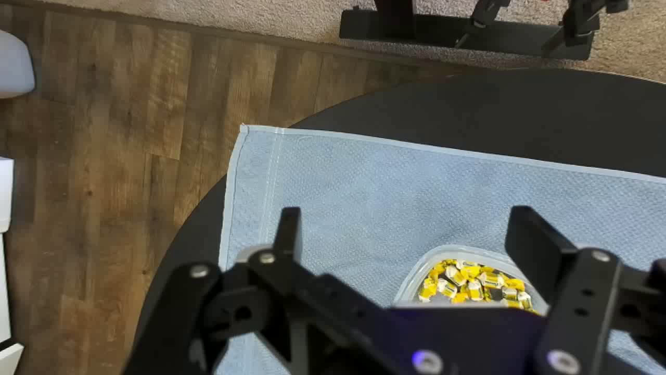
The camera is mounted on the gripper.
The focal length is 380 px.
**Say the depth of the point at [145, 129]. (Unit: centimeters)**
roughly 138.4 cm

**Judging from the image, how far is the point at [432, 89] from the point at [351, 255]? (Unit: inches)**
roughly 8.7 in

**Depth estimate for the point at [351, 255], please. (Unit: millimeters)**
roughly 475 mm

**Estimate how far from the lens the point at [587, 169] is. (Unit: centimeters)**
roughly 41.1 cm

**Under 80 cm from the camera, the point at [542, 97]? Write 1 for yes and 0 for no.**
1

